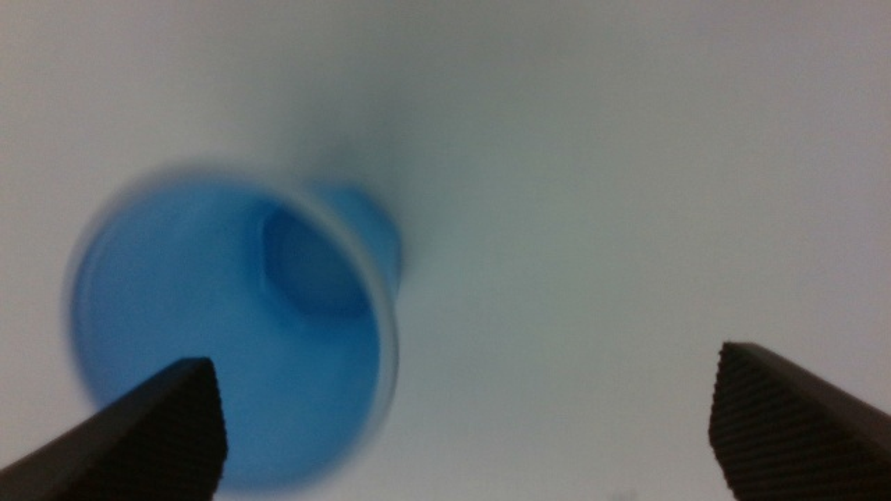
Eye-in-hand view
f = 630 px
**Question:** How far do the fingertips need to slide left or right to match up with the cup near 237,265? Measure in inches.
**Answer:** 2.7 to the left

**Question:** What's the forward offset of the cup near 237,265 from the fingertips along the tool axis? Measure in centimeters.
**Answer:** 7.7

